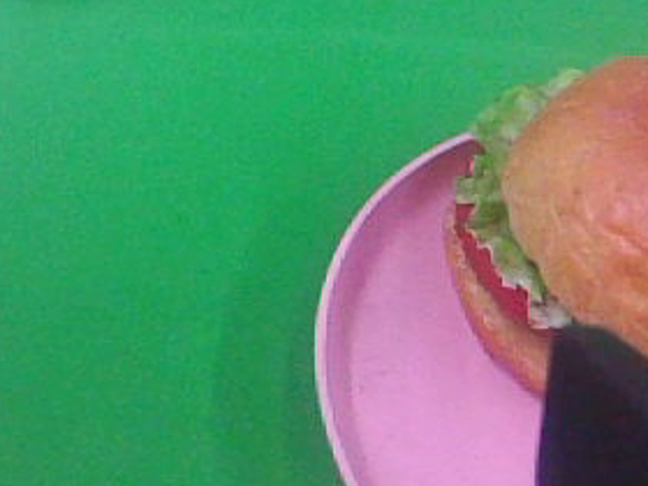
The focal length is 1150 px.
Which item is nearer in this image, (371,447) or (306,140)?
(371,447)

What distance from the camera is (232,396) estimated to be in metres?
0.398

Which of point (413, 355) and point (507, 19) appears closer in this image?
point (413, 355)

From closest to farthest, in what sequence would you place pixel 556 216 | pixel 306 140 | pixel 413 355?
pixel 556 216 → pixel 413 355 → pixel 306 140

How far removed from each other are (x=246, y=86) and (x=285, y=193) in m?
0.061

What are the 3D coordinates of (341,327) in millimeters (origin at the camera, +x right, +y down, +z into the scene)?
(5, 27, 384)

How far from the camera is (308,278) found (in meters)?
0.427

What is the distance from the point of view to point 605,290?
0.314 m

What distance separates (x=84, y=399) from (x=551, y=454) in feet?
0.965

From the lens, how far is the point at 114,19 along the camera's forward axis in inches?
20.12

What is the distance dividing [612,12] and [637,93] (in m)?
0.191

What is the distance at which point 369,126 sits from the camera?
18.58 inches

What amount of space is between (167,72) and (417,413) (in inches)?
7.58

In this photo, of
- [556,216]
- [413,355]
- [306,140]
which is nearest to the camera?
[556,216]

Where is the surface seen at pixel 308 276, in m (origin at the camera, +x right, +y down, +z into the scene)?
(-0.006, 0.012, 0.428)

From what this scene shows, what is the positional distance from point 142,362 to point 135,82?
0.137 metres

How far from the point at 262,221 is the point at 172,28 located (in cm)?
11.8

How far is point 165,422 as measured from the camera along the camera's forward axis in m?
0.392

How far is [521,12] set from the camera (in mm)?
514

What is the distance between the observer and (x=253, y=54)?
49.8 centimetres

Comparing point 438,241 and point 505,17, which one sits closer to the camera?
point 438,241

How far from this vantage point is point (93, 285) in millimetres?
424

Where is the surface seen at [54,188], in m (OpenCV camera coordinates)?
(-0.106, -0.021, 0.451)
